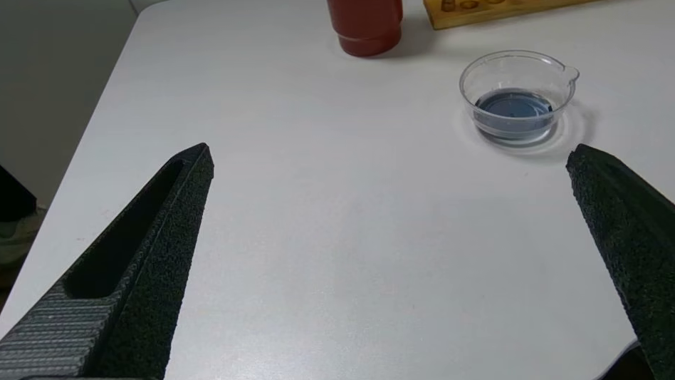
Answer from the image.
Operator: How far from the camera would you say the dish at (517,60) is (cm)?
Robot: Roughly 42 cm
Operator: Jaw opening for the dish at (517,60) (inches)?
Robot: Roughly 4 in
